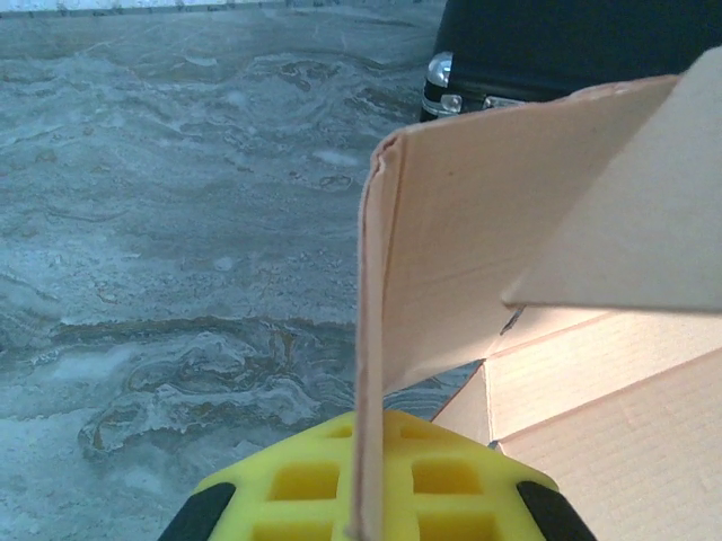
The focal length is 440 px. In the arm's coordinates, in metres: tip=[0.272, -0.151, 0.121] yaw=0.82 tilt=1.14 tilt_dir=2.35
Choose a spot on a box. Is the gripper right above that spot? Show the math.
Box: pixel (607, 378)
Going straight down, the gripper lands at: (355, 530)
Gap right in the image ≈ 0.097 m
Gap up in the image ≈ 0.045 m
Image right, in the arm's axes = (cos(yaw), sin(yaw)) = (cos(0.82), sin(0.82)) = (0.682, 0.731)
Image up, in the arm's axes = (-sin(yaw), cos(yaw)) = (-0.731, 0.682)
Move = gap right · image right + gap up · image up = 0.097 · (0.682, 0.731) + 0.045 · (-0.731, 0.682) = (0.033, 0.102) m
Goal = tip + move = (0.272, -0.151) + (0.033, 0.102) = (0.305, -0.049) m
Length of the move = √(0.033² + 0.102²) = 0.107 m
Lined up (within 0.02 m)? 0.107 ≥ 0.02, so no
